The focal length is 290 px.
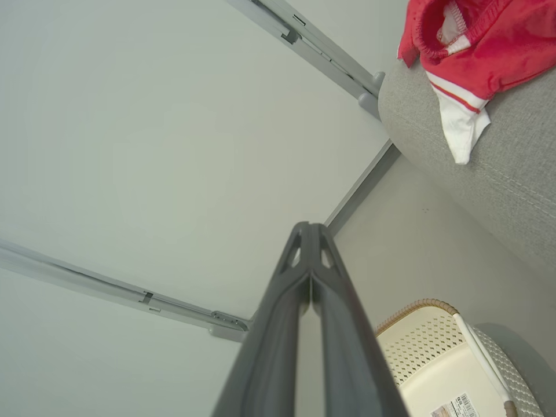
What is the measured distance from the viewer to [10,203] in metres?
0.889

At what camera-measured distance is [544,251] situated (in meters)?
0.194

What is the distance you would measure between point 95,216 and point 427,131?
972 millimetres

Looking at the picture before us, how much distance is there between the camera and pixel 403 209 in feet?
2.542

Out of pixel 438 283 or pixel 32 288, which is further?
pixel 32 288

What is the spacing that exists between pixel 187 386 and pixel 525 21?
3.633 ft

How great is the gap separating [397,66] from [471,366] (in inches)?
19.93

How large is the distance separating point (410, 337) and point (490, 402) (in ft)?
0.466

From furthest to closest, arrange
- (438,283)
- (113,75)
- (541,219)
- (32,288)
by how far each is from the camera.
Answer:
1. (32,288)
2. (113,75)
3. (438,283)
4. (541,219)

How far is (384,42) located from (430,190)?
411 millimetres

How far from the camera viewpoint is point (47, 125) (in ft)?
2.593

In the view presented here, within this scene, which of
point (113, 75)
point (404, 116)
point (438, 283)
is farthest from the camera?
point (113, 75)

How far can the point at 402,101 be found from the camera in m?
0.381

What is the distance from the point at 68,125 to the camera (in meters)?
0.793

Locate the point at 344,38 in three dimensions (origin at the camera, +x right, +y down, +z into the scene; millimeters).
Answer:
(174, -442, 719)

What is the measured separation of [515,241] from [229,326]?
40.02 inches

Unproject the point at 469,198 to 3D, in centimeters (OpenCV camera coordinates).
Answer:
(19.5, -1.0, 27.2)

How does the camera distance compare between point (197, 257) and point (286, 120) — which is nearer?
point (286, 120)

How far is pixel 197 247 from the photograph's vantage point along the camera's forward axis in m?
1.006

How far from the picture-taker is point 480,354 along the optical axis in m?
0.307

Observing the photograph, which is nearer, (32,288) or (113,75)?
(113,75)

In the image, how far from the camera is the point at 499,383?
0.282 meters

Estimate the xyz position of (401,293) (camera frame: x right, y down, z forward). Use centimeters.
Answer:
(29.6, 20.5, 65.7)
